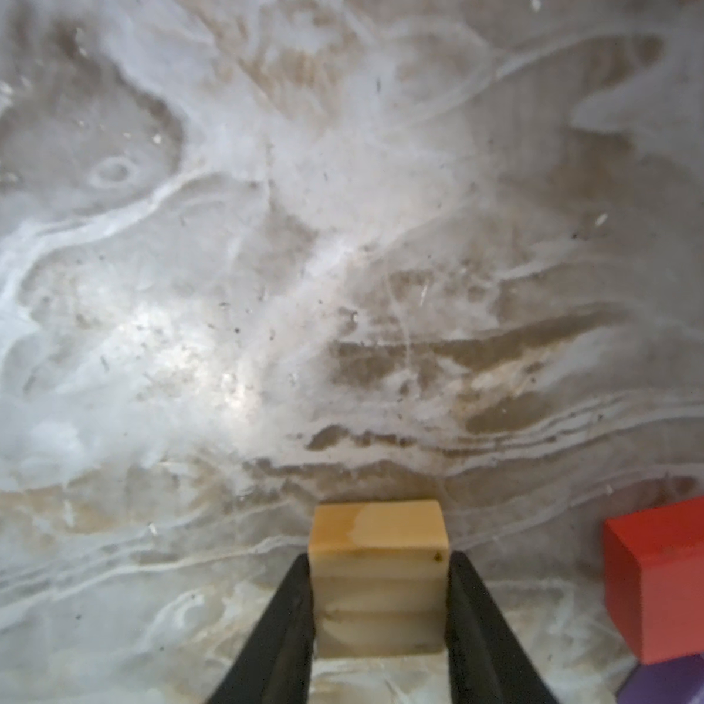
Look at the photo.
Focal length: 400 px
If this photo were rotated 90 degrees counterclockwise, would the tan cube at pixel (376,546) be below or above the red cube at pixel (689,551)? below
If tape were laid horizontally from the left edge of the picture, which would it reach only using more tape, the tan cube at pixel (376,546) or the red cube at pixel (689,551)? the red cube
